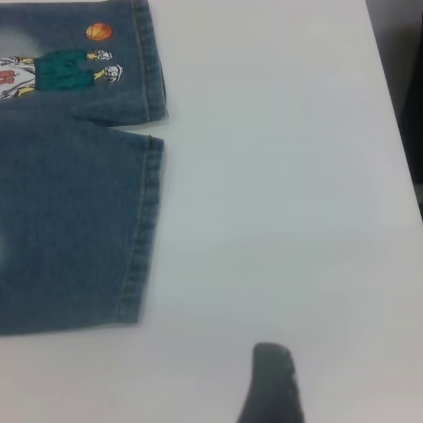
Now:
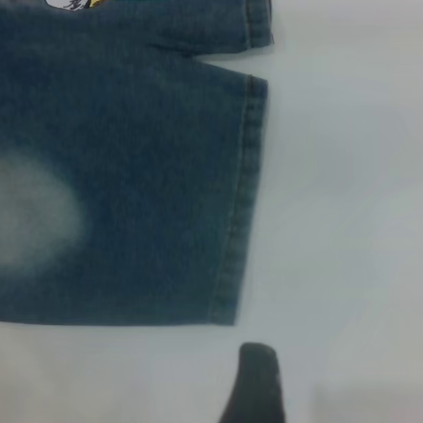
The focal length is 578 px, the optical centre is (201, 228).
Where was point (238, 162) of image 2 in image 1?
[141, 197]
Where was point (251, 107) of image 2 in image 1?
[151, 157]
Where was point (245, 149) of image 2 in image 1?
[146, 188]
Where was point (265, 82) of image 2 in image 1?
[162, 140]
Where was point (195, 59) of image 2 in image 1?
[105, 128]
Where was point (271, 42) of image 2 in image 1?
[166, 115]
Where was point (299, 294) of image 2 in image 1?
[195, 294]
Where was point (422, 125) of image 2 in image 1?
[286, 165]
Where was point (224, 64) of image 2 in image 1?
[128, 130]
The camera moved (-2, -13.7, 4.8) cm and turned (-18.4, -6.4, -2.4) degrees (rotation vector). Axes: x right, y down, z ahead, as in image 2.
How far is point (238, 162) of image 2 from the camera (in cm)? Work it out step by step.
In image 1: (141, 197)
Lens distortion: small
Without the rotation = (141, 197) rotated by (18.4, 6.4, 2.4) degrees = (210, 0)
Parallax in y = 0 - 162 = -162 px
Pixels from centre = 0 - 228 = -228 px
Depth = (focal length · move down - pixels from centre · move ahead) / parallax = (578 · (-13.7) - (-228) · 4.8) / (-162) = (-7918.6 - (-1094.4)) / (-162) = -6824.2 / (-162) = 42.1 cm
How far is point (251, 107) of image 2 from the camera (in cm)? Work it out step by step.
In image 1: (151, 157)
Lens distortion: small
Without the rotation = (151, 157) rotated by (18.4, 6.4, 2.4) degrees = (222, -47)
Parallax in y = -47 - 107 = -154 px
Pixels from centre = -47 - 228 = -275 px
Depth = (focal length · move down - pixels from centre · move ahead) / parallax = (578 · (-13.7) - (-275) · 4.8) / (-154) = (-7918.6 - (-1320)) / (-154) = -6598.6 / (-154) = 42.8 cm
